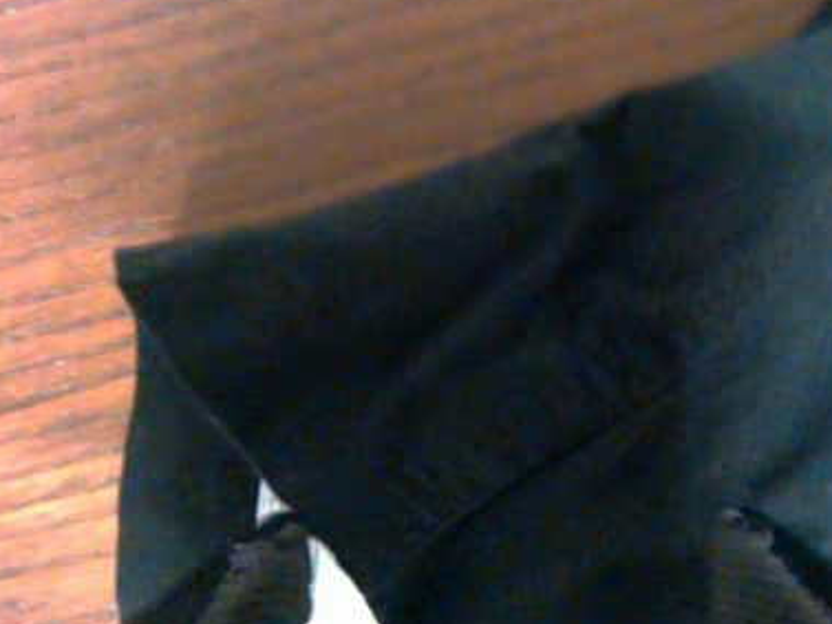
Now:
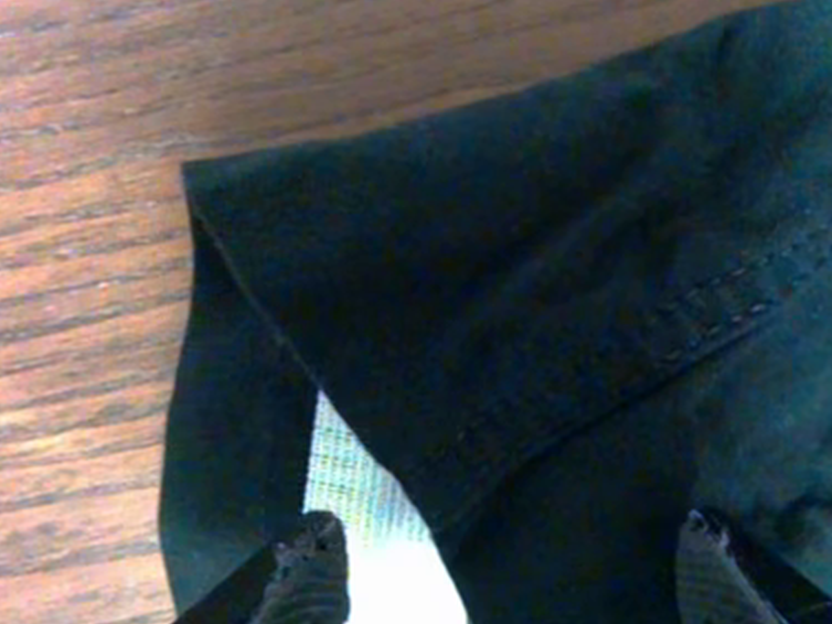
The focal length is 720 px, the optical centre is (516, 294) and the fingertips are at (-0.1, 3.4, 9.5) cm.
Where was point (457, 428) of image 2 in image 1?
[386, 497]
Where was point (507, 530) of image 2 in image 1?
[438, 591]
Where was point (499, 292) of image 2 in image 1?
[420, 363]
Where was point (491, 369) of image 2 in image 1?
[415, 437]
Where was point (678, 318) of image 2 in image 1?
[595, 378]
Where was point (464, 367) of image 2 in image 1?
[390, 436]
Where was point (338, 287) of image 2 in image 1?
[266, 367]
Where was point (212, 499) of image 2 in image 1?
[166, 565]
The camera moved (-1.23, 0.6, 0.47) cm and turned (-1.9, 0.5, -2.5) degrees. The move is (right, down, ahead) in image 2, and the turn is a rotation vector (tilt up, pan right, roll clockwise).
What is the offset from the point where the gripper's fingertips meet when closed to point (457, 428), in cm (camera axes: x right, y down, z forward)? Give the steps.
Match in image 1: (386, 497)
Lens distortion: small
With the camera's turn undone = (386, 497) rotated by (1.9, -0.5, 2.5) degrees = (372, 466)
Shift in x = 372 − 457 = -85 px
Pixels from centre = 372 − 516 = -144 px
Depth = (focal length × move right − pixels from centre × move ahead) ÷ shift = (720 × (-1.23) − (-144) × 0.47) ÷ (-85) = (-885.6 − (-67.68)) ÷ (-85) = -817.92 ÷ (-85) = 9.6 cm
Right of the camera = (x − centre x) × depth ÷ focal length = (457 − 516) × 9.6 ÷ 720 = -0.8 cm
Down from the camera = (y − centre y) × depth ÷ focal length = (428 − 294) × 9.6 ÷ 720 = 1.8 cm
Offset = (right, down, depth) − fingertips = (-0.8, 1.8, 9.6) − (-0.1, 3.4, 9.5) = (-0.7, -1.6, 0.1) cm
Between the fingers? maybe
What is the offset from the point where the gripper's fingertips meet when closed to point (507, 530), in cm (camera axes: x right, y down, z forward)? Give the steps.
Match in image 1: (438, 591)
Lens distortion: small
With the camera's turn undone = (438, 591) rotated by (1.9, -0.5, 2.5) degrees = (420, 560)
Shift in x = 420 − 507 = -87 px
Pixels from centre = 420 − 516 = -96 px
Depth = (focal length × move right − pixels from centre × move ahead) ÷ shift = (720 × (-1.23) − (-96) × 0.47) ÷ (-87) = (-885.6 − (-45.12)) ÷ (-87) = -840.48 ÷ (-87) = 9.7 cm
Right of the camera = (x − centre x) × depth ÷ focal length = (507 − 516) × 9.7 ÷ 720 = -0.1 cm
Down from the camera = (y − centre y) × depth ÷ focal length = (530 − 294) × 9.7 ÷ 720 = 3.2 cm
Offset = (right, down, depth) − fingertips = (-0.1, 3.2, 9.7) − (-0.1, 3.4, 9.5) = (0.0, -0.2, 0.2) cm
Between the fingers? yes
